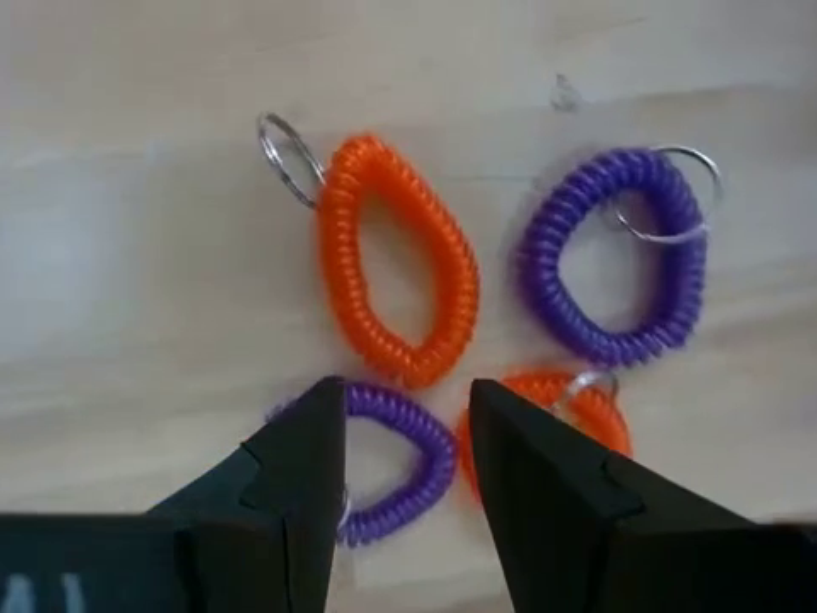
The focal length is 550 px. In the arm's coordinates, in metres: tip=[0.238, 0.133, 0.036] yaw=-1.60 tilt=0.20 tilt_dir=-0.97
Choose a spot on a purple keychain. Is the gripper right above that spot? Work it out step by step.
Purple keychain: pixel (397, 458)
Spot straight below the gripper: (387, 354)
Gap right in the picture ≈ 0.005 m
Gap up in the picture ≈ -0.037 m
Picture right, in the arm's axes = (cos(yaw), sin(yaw)) = (cos(-1.60), sin(-1.60)) = (-0.029, -1.000)
Picture up, in the arm's axes = (-sin(yaw), cos(yaw)) = (1.000, -0.029)
Move = gap right · picture right + gap up · picture up = 0.005 · (-0.029, -1.000) + (-0.037) · (1.000, -0.029) = (-0.037, -0.004) m
Target = tip + move = (0.238, 0.133) + (-0.037, -0.004) = (0.201, 0.129) m
Distance to move = √((-0.037)² + (-0.004)²) = 0.037 m
Lined up (within 0.02 m)? 0.037 ≥ 0.02, so no
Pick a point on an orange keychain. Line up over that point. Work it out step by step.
Orange keychain: pixel (397, 256)
Spot straight below the gripper: (387, 354)
Gap right in the picture ≈ 0.004 m
Gap up in the picture ≈ 0.024 m
Picture right, in the arm's axes = (cos(yaw), sin(yaw)) = (cos(-1.60), sin(-1.60)) = (-0.029, -1.000)
Picture up, in the arm's axes = (-sin(yaw), cos(yaw)) = (1.000, -0.029)
Move = gap right · picture right + gap up · picture up = 0.004 · (-0.029, -1.000) + 0.024 · (1.000, -0.029) = (0.024, -0.005) m
Target = tip + move = (0.238, 0.133) + (0.024, -0.005) = (0.262, 0.128) m
Distance to move = √(0.024² + (-0.005)²) = 0.025 m
Lined up before the move (within 0.02 m)? 0.025 ≥ 0.02, so no
